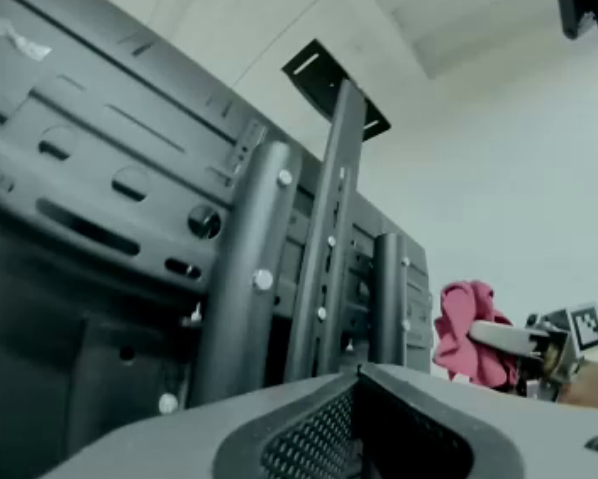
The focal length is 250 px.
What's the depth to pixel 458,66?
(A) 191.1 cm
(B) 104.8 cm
B
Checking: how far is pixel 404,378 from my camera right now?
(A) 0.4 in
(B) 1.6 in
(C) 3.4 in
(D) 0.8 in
C
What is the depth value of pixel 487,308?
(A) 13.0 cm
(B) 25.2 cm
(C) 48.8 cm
B
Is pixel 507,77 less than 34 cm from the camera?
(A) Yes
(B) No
B
